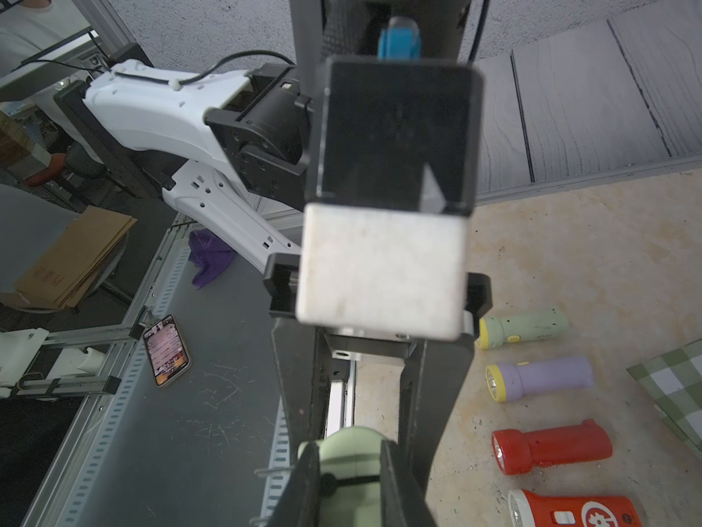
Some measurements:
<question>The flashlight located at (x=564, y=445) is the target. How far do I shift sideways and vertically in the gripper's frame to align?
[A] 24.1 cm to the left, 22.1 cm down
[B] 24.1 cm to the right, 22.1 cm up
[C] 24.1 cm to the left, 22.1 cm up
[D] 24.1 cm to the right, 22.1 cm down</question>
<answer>D</answer>
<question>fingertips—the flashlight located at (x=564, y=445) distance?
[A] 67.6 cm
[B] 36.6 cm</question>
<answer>B</answer>
